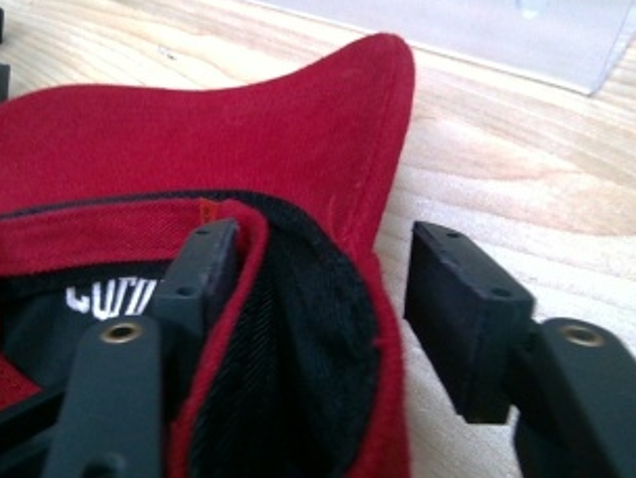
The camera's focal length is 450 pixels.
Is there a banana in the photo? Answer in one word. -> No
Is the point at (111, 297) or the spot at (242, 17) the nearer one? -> the point at (111, 297)
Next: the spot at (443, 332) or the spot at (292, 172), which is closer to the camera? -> the spot at (443, 332)
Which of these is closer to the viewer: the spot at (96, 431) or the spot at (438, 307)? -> the spot at (96, 431)
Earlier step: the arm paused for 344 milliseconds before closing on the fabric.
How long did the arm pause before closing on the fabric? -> The arm paused for 344 milliseconds.
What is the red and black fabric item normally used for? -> It looks like a cap, which is normally worn on the head.
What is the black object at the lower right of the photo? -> It is one of the gripper's jaws.
